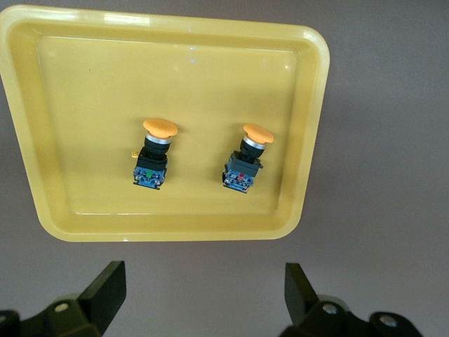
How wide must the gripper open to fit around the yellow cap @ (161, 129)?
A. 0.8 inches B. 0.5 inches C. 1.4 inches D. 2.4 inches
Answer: C
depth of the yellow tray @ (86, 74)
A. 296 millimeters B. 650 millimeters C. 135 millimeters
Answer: A
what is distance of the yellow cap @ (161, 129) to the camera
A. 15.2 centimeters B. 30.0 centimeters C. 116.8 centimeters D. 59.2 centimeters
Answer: B
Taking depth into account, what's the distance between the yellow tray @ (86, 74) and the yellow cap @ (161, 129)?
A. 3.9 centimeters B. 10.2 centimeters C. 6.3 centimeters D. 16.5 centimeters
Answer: B
